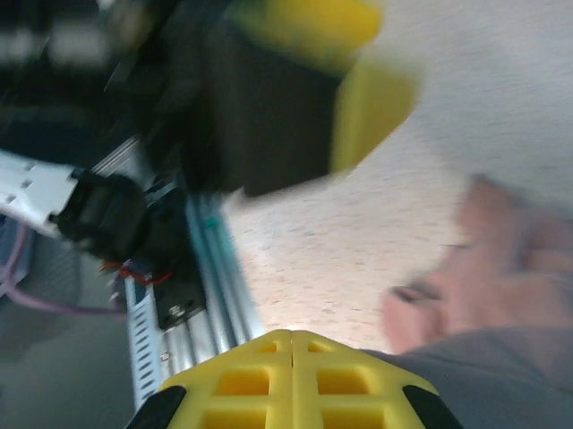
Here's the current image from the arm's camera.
<question>The spot at pixel (361, 262) and the spot at pixel (80, 89): which one is nearer to the camera?
a. the spot at pixel (80, 89)
b. the spot at pixel (361, 262)</question>
<answer>a</answer>
<question>The spot at pixel (511, 88) and the spot at pixel (167, 125): which one is nearer to the camera?
a. the spot at pixel (511, 88)
b. the spot at pixel (167, 125)</question>
<answer>b</answer>
<question>The spot at pixel (257, 58) and the spot at pixel (416, 261): which one is nearer to the camera?
a. the spot at pixel (257, 58)
b. the spot at pixel (416, 261)</question>
<answer>a</answer>
<question>please estimate depth for the spot at pixel (158, 394)
a. 0.06 metres
b. 0.04 metres</question>
<answer>a</answer>
<question>What's the spatial distance between the spot at pixel (257, 58) and the spot at pixel (416, 261)?
a. 0.27 metres
b. 0.05 metres
c. 0.15 metres
d. 0.09 metres</question>
<answer>a</answer>
<question>Distance from the spot at pixel (158, 394) to the spot at pixel (361, 262)?
a. 0.14 metres
b. 0.29 metres
c. 0.20 metres</question>
<answer>b</answer>
<question>How long would a straight line from the spot at pixel (80, 89) to the spot at pixel (511, 88) be?
a. 0.37 metres
b. 0.22 metres</question>
<answer>a</answer>
